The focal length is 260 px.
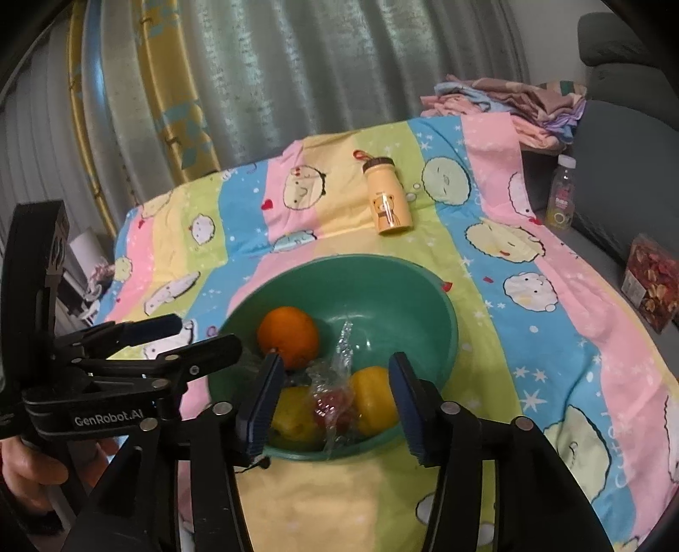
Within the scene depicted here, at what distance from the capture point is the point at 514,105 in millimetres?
358

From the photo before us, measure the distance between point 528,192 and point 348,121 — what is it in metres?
0.704

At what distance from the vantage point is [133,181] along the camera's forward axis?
2.777 ft

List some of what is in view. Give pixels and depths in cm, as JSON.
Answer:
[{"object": "cream bear bottle", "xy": [388, 200], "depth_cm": 43.6}, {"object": "green bowl", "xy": [340, 259], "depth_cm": 27.8}]

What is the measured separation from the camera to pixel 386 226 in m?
0.444

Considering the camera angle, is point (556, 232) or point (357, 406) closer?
point (357, 406)

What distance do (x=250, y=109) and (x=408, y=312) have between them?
3.161 ft

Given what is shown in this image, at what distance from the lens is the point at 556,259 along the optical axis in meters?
0.326

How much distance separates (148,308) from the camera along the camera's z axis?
0.487m

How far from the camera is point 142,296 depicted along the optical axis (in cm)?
54.9

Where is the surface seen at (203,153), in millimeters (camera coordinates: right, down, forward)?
(-550, -564, 871)

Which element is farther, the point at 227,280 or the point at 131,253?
the point at 131,253

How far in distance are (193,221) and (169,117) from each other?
24.46 inches

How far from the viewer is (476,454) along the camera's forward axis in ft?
0.179

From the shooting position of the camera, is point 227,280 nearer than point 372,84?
Yes

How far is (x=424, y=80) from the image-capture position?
29.02 inches

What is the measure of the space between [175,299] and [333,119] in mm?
820

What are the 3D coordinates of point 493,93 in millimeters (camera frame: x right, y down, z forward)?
(373, -468, 406)
